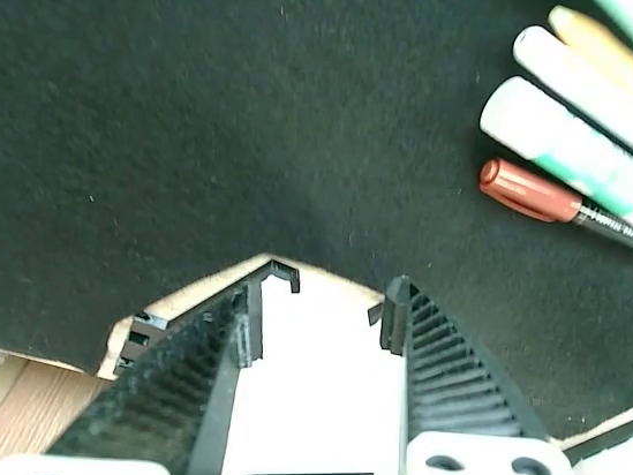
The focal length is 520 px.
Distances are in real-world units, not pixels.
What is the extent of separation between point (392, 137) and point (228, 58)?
0.224ft

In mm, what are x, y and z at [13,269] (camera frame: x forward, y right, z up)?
(221, -127, -13)

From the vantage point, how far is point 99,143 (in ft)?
0.669

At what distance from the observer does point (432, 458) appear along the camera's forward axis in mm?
79

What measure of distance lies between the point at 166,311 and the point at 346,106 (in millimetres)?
115

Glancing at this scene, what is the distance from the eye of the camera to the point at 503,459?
78mm

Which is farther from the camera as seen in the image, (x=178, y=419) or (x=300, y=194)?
(x=300, y=194)

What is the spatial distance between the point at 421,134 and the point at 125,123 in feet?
0.373

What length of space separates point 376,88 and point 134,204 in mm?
106

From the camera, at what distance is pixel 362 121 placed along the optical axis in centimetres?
19.9

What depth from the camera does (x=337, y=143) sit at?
20.2cm

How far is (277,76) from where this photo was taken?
0.196m

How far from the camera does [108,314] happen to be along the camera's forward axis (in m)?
0.226

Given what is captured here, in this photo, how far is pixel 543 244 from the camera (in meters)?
0.204

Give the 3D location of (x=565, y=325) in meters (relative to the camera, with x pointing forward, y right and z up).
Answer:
(0.214, 0.102, -0.036)

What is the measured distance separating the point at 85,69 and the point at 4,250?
0.275 feet

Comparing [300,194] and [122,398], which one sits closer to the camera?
[122,398]

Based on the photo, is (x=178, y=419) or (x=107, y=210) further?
(x=107, y=210)

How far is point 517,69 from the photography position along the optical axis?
0.619 feet

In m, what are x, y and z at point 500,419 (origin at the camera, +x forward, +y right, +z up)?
(0.090, 0.032, -0.032)

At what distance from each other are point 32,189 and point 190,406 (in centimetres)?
15.5
